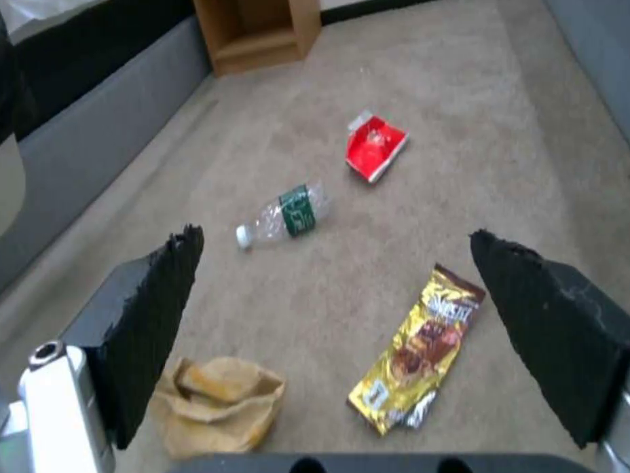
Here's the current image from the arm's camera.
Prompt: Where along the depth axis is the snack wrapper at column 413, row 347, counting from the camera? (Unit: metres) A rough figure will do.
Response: 0.43

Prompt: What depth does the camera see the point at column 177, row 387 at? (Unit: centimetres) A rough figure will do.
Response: 43

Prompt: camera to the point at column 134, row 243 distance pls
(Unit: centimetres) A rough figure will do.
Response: 77

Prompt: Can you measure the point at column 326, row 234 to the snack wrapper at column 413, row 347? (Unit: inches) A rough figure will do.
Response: 10

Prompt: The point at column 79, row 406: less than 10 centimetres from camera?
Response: Yes.

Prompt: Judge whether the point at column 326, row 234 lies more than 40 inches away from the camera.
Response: No.

